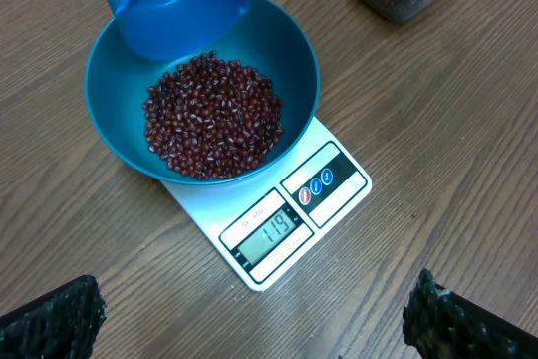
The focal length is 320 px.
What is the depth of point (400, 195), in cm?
32.1
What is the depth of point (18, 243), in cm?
28.6
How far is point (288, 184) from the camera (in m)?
0.30
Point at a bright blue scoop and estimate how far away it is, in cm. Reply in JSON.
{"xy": [169, 28], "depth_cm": 27.6}
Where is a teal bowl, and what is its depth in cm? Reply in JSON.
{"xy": [266, 43], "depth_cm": 28.5}
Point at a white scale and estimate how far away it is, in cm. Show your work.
Position in the image: (264, 215)
Edge pixels: (210, 239), (334, 136)
Span in pixels = √((334 − 210)² + (239 − 136)²) = 161 px
True span ≈ 15.1 cm
Distance = focal length × true span ÷ span in pixels = 320 × 15.1 ÷ 161 = 30.0 cm
